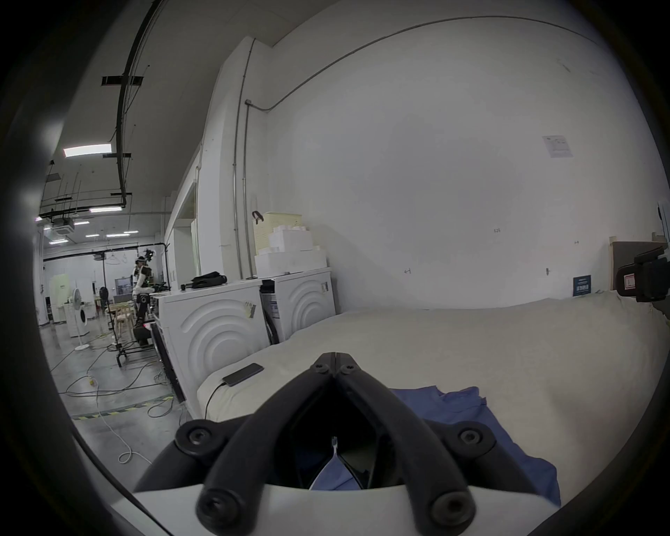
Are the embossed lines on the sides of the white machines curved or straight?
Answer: Curved
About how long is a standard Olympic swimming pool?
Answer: An Olympic swimming pool is 50 metres long.
distance from camera to the point at (466, 409)? Give it in centimetres.
Answer: around 31.4cm
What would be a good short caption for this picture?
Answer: Robot gripper over blue cloth on a bed
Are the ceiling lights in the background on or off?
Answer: They are on
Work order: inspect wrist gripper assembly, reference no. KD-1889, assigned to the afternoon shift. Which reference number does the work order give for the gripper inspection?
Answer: The work order gives the reference number KD-1889.
